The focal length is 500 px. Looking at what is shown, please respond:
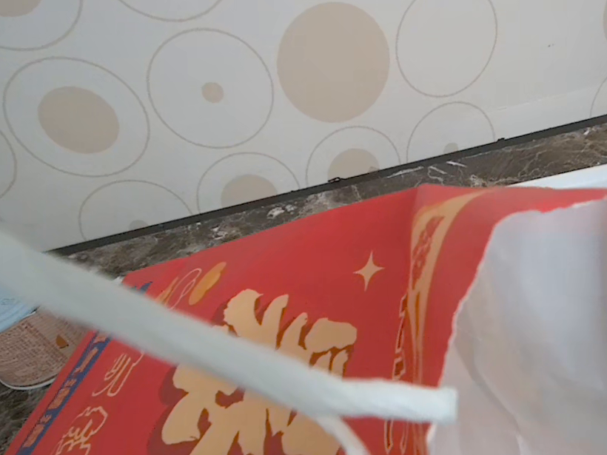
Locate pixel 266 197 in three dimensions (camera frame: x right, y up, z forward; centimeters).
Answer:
(-3.3, 2.8, 55.3)

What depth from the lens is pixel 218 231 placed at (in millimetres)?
502

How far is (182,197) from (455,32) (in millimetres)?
310

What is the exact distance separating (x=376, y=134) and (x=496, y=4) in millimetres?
164

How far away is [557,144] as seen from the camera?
48.4 cm

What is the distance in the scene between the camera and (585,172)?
428 millimetres

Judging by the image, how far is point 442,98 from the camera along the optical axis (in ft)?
1.673

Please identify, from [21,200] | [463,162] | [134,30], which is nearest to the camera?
[134,30]

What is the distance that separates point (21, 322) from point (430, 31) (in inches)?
15.52

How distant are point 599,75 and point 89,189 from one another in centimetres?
53.7

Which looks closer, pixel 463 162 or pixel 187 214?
pixel 463 162

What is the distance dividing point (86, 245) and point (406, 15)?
0.371 meters

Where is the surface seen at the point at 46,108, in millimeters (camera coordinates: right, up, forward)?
(-203, 89, 481)

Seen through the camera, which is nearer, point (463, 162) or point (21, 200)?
point (463, 162)

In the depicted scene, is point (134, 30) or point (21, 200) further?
point (21, 200)

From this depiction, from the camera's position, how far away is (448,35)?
47.1 centimetres

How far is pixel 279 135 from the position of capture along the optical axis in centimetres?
51.6

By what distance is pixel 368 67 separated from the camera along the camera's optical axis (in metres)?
0.485

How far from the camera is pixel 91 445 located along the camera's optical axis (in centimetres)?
20.0

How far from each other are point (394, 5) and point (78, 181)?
1.069 feet

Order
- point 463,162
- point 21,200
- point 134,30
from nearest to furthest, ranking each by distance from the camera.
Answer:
point 134,30 → point 463,162 → point 21,200

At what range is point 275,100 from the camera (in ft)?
1.625

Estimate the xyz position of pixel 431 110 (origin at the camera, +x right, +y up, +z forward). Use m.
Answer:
(0.136, 0.114, 0.516)
